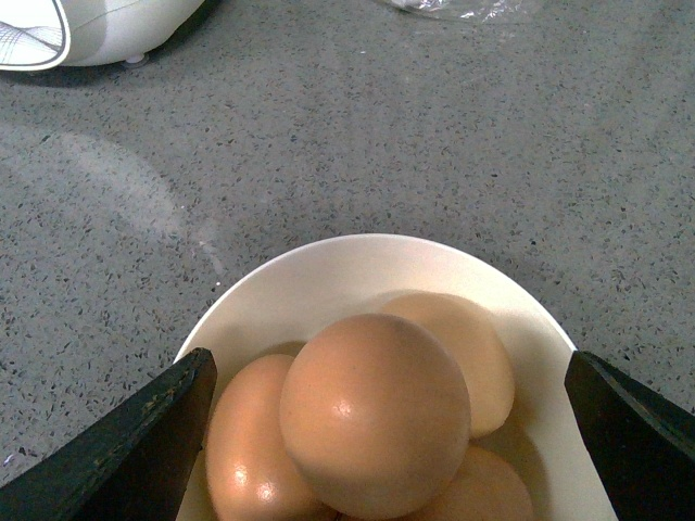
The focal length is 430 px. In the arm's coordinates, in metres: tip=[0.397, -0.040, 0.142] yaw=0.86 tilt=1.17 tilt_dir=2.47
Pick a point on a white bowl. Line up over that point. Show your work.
White bowl: at (327, 281)
Where the gripper would land: (382, 363)
Gap right in the picture ≈ -0.017 m
Gap up in the picture ≈ 0.042 m
Picture right, in the arm's axes = (cos(yaw), sin(yaw)) = (cos(0.86), sin(0.86)) = (0.652, 0.758)
Picture up, in the arm's axes = (-sin(yaw), cos(yaw)) = (-0.758, 0.652)
Move = gap right × picture right + gap up × picture up = -0.017 × (0.652, 0.758) + 0.042 × (-0.758, 0.652) = (-0.043, 0.014) m
Goal = tip + move = (0.397, -0.040) + (-0.043, 0.014) = (0.354, -0.026) m
Distance to move = √((-0.043)² + 0.014²) = 0.045 m
Lined up before the move (within 0.02 m)? 0.045 ≥ 0.02, so no
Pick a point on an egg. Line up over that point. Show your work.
Egg: at (375, 409)
Where the gripper would land: (382, 363)
Gap right in the picture ≈ -0.001 m
Gap up in the picture ≈ -0.016 m
Picture right, in the arm's axes = (cos(yaw), sin(yaw)) = (cos(0.86), sin(0.86)) = (0.652, 0.758)
Picture up, in the arm's axes = (-sin(yaw), cos(yaw)) = (-0.758, 0.652)
Move = gap right × picture right + gap up × picture up = -0.001 × (0.652, 0.758) + (-0.016) × (-0.758, 0.652) = (0.011, -0.011) m
Goal = tip + move = (0.397, -0.040) + (0.011, -0.011) = (0.408, -0.051) m
Distance to move = √(0.011² + (-0.011)²) = 0.016 m
Lined up before the move (within 0.02 m)? 0.016 < 0.02, so yes
